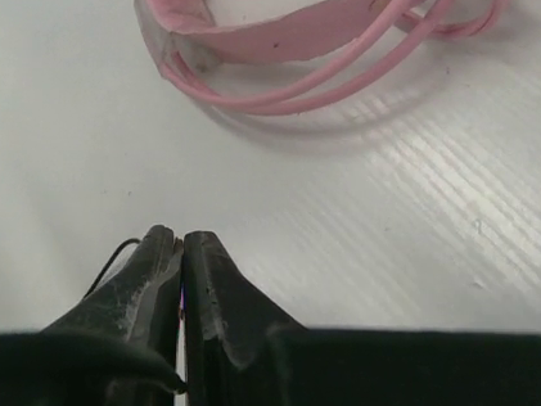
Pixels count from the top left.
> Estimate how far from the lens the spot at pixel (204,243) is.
From the lens, the spot at pixel (204,243) is about 123 mm away.
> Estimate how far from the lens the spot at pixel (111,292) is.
From the lens, the spot at pixel (111,292) is about 94 mm away.
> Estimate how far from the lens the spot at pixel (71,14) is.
From the lens, the spot at pixel (71,14) is about 341 mm away.
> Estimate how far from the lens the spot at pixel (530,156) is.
From the lens, the spot at pixel (530,156) is about 225 mm away.
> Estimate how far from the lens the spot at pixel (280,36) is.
From the lens, the spot at pixel (280,36) is about 233 mm away.
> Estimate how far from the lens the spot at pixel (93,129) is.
From the lens, the spot at pixel (93,129) is about 316 mm away.
